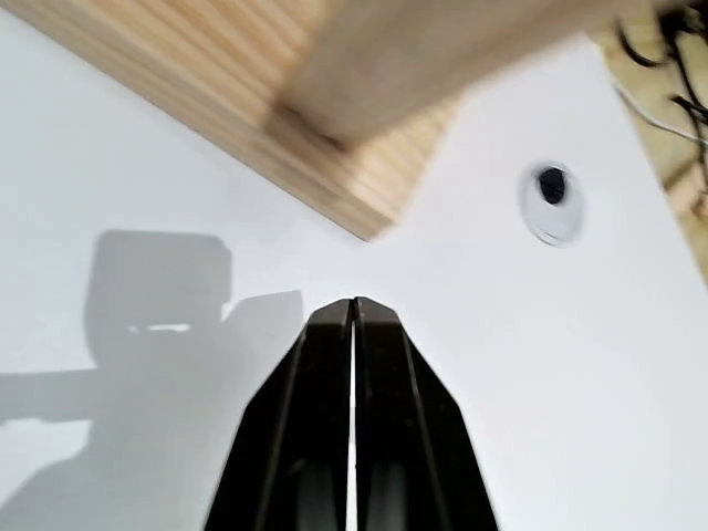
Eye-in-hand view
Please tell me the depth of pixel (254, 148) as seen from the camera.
About 0.13 meters.
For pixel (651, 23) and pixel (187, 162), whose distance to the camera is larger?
I'd go with pixel (651, 23).
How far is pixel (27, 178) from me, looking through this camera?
Roughly 0.11 meters.
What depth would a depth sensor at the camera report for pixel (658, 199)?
Close to 0.27 meters.
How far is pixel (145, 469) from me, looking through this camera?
The camera is 0.12 meters from pixel (145, 469).
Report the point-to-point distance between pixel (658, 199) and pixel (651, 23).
Looks like 0.20 meters.
